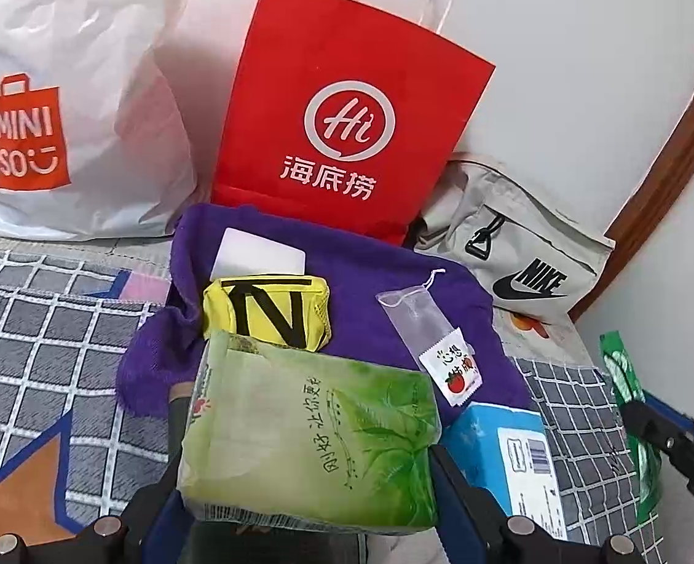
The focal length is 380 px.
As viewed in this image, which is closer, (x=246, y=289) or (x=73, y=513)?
(x=73, y=513)

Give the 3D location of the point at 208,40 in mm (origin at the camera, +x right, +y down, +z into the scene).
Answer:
(-146, -286, 348)

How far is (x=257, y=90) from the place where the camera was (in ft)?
1.023

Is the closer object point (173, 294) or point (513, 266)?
point (173, 294)

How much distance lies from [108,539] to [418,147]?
0.389m

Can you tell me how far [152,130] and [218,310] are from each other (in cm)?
16.7

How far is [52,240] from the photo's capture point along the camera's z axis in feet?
0.937

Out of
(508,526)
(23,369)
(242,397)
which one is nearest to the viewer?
(508,526)

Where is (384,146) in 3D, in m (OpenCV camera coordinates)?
(0.039, -0.138, 0.364)

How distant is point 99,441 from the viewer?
0.617 feet

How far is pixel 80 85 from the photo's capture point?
19.2 cm

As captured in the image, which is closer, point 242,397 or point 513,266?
point 242,397

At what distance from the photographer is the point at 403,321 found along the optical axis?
39.1 centimetres

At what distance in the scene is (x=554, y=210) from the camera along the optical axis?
459 millimetres

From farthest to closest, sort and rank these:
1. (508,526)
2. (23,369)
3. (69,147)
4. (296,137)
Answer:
(296,137) → (69,147) → (23,369) → (508,526)

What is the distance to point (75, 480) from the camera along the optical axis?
0.163 metres

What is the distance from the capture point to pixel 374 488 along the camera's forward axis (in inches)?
3.44

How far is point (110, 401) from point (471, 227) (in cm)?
43.1

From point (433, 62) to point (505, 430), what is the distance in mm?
328

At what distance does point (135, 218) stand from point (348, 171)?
21.2 centimetres

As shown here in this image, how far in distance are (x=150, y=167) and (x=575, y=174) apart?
62.7 cm

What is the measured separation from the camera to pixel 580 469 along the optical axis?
1.124 feet

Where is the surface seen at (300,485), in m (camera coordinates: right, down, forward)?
(-0.011, 0.048, 0.081)
